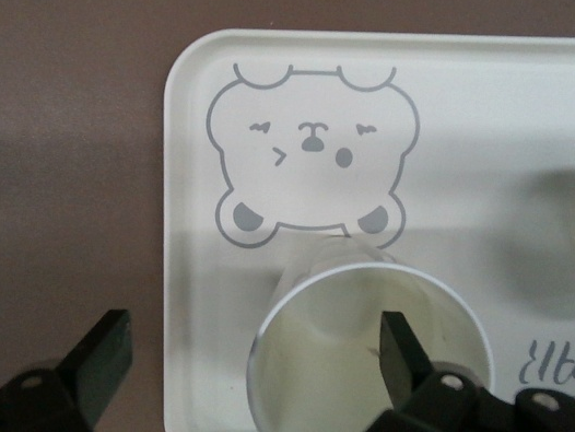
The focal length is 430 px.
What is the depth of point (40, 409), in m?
0.096
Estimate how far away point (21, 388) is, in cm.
10.3
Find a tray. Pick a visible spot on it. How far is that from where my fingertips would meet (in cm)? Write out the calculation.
Where the fingertips would meet: at (255, 334), depth ≈ 16.4 cm
Tray: at (459, 152), depth ≈ 20.7 cm
Forward = object depth - fingertip depth = 20.7 - 16.4 = 4.3 cm
Right of the fingertips ≈ 9.7 cm
Down from the fingertips ≈ -7.3 cm
Total distance = √(forward² + right² + down²) = √(4.3² + 9.7² + (-7.3)²) = 12.9 cm
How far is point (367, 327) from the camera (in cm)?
21.1
